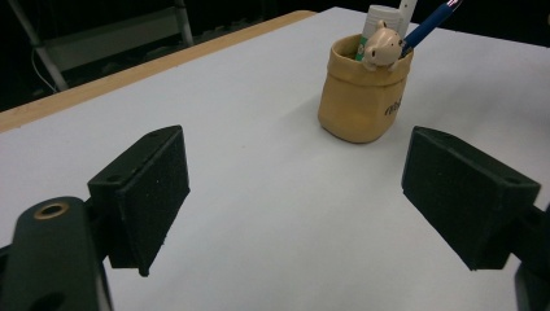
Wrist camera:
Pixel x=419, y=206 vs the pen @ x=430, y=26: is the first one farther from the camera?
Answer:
nope
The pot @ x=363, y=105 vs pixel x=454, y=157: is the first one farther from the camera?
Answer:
yep
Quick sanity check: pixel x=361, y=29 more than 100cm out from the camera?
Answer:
nope
